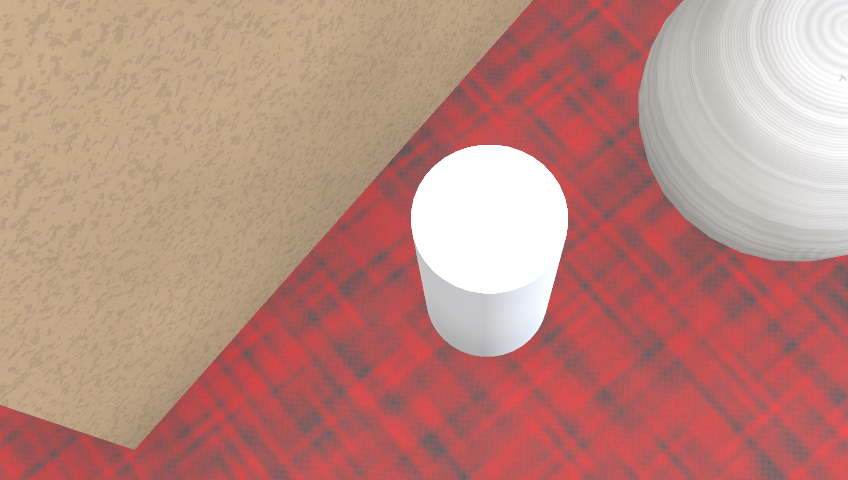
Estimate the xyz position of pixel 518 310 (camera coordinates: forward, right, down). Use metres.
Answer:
(0.219, 0.020, 0.015)

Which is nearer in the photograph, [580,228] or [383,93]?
[383,93]

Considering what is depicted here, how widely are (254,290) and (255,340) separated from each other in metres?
0.02

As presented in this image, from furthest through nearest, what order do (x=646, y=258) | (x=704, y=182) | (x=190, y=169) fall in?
(x=646, y=258) > (x=704, y=182) > (x=190, y=169)

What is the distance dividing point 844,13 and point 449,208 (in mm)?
87

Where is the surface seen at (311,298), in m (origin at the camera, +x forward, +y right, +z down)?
(0.268, -0.029, 0.015)

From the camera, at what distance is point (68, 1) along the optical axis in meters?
0.13

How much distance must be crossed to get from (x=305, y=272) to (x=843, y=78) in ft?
0.45

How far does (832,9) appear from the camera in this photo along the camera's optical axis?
206mm

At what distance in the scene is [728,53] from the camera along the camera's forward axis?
213 mm

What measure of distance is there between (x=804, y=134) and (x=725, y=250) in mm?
65

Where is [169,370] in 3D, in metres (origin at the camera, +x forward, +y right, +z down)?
(0.244, -0.060, 0.031)

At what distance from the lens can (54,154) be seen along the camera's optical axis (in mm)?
151

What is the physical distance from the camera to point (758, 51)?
209mm

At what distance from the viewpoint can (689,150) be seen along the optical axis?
0.22m

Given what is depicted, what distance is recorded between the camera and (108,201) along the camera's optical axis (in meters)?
0.17

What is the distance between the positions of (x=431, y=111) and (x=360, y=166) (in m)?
0.03

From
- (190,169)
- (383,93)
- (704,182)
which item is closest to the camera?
(190,169)

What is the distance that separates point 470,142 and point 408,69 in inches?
1.56

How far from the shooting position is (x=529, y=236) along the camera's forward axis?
0.668 feet

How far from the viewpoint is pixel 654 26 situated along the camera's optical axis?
287 mm

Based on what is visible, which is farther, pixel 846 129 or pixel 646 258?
pixel 646 258
